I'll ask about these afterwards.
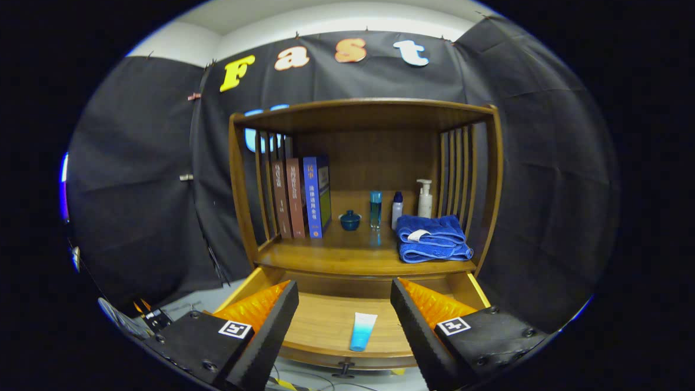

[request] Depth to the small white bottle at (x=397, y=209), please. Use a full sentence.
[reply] Seen from the camera, the small white bottle at (x=397, y=209) lies at a depth of 627 mm.
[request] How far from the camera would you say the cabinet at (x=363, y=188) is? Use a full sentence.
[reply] In camera coordinates, the cabinet at (x=363, y=188) has a depth of 712 mm.
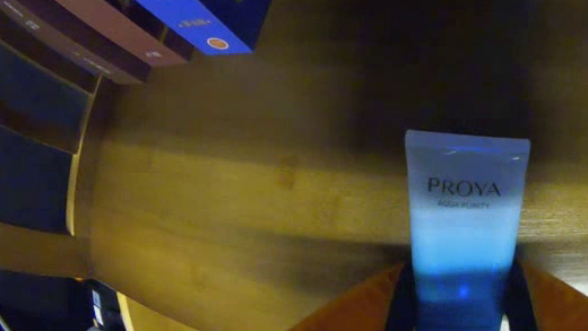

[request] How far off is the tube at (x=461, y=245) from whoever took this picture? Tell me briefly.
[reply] The scene depth at the tube at (x=461, y=245) is 109 mm.
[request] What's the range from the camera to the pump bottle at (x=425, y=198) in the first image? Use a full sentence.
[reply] The depth of the pump bottle at (x=425, y=198) in the first image is 617 mm.
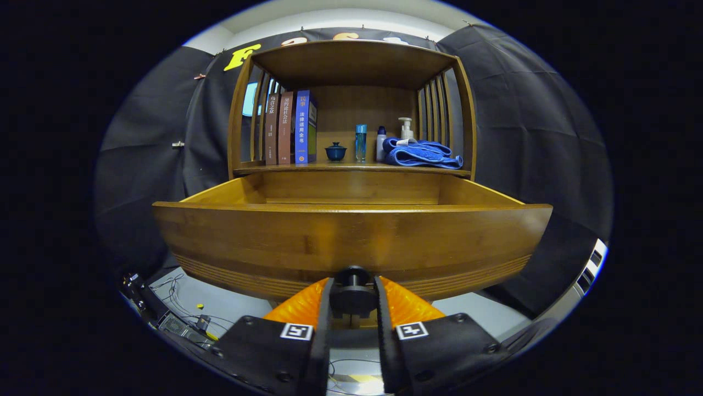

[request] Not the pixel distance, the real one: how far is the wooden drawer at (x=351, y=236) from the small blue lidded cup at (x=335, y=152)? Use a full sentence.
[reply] Between the wooden drawer at (x=351, y=236) and the small blue lidded cup at (x=335, y=152), the distance is 491 mm.
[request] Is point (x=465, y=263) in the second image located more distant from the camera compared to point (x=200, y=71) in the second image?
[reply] no
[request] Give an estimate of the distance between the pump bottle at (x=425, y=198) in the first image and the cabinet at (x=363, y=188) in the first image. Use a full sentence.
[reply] The segment joining the pump bottle at (x=425, y=198) in the first image and the cabinet at (x=363, y=188) in the first image has a length of 227 mm.
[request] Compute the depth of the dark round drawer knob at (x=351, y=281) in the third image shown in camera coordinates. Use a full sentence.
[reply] The z-distance from the camera to the dark round drawer knob at (x=351, y=281) in the third image shown is 133 mm.
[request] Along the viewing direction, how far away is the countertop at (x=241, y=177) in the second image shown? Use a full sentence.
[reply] The countertop at (x=241, y=177) in the second image shown is at a depth of 190 mm.
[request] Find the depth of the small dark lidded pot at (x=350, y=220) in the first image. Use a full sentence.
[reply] The depth of the small dark lidded pot at (x=350, y=220) in the first image is 627 mm.
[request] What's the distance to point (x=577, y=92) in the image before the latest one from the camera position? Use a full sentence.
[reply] The distance between the lens and point (x=577, y=92) in the image before the latest one is 124 mm.
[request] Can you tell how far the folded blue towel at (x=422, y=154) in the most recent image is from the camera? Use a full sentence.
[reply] The folded blue towel at (x=422, y=154) in the most recent image lies at roughly 395 mm from the camera.
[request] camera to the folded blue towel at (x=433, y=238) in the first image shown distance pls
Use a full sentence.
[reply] The image puts the folded blue towel at (x=433, y=238) in the first image shown at a depth of 424 mm.
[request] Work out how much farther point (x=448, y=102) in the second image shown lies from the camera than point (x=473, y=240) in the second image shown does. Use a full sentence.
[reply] Point (x=448, y=102) in the second image shown is more remote from the camera than point (x=473, y=240) in the second image shown by 43 mm.
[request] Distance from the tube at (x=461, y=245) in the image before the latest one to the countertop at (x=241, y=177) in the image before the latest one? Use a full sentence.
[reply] The real-world distance between the countertop at (x=241, y=177) in the image before the latest one and the tube at (x=461, y=245) in the image before the latest one is approximately 116 mm.
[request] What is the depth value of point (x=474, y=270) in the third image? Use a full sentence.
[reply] Looking through the camera, point (x=474, y=270) in the third image is about 157 mm away.
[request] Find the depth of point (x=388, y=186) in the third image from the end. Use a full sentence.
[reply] Point (x=388, y=186) in the third image from the end is at a depth of 700 mm.
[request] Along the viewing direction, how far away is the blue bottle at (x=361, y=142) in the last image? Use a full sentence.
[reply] The blue bottle at (x=361, y=142) in the last image is at a depth of 596 mm.
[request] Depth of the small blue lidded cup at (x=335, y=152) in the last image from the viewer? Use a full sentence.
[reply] From the lens, the small blue lidded cup at (x=335, y=152) in the last image is about 569 mm away.
